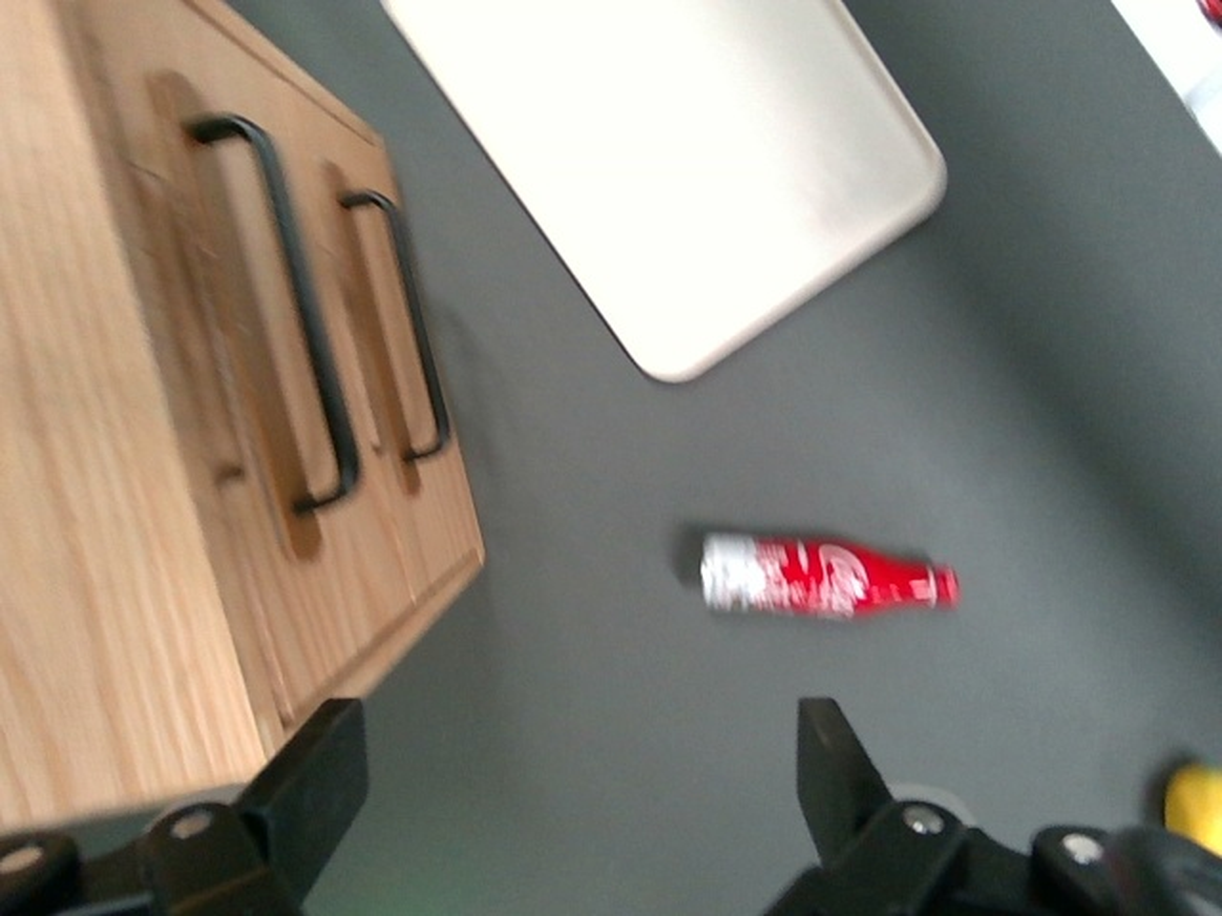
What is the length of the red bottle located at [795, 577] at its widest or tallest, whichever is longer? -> 7.7 inches.
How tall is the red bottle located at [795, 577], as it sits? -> 1.3 inches.
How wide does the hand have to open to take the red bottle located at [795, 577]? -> 2.1 inches.
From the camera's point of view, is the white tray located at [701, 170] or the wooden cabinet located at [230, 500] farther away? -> The white tray.
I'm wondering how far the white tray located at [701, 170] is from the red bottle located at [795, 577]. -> 12.3 inches.
